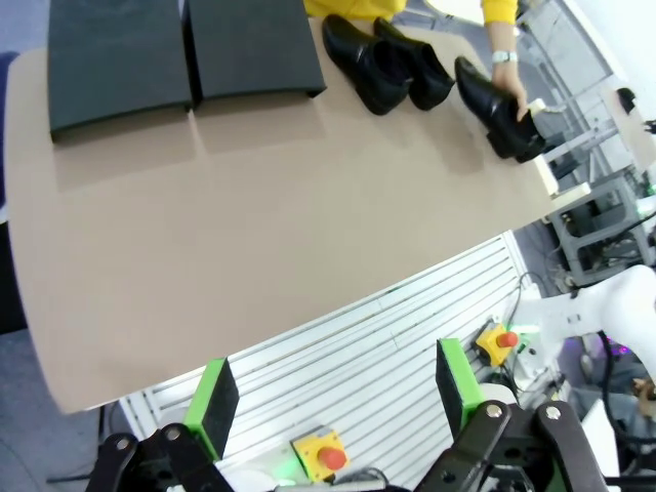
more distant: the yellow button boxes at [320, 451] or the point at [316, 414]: the point at [316, 414]
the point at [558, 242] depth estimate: 249.1cm
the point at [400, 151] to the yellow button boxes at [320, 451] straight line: 57.3cm
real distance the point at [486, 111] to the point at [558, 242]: 225.0cm
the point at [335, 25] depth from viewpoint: 69.1cm
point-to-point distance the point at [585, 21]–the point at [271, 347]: 395.6cm
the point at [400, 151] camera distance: 71.1cm
